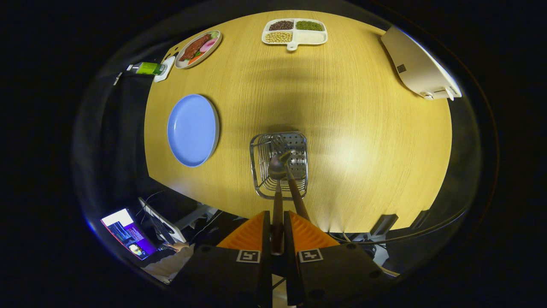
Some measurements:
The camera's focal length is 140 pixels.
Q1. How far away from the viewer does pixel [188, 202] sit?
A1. 1.181 meters.

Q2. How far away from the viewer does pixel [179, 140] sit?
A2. 0.333 meters.

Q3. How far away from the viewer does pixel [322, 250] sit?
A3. 0.063 meters.

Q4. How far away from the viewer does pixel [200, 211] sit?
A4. 1.157 meters.

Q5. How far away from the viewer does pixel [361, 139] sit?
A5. 0.226 meters.

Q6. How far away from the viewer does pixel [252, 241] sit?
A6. 0.082 meters.

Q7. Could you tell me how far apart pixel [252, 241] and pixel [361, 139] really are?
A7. 0.252 meters.

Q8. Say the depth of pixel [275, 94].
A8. 0.251 meters.

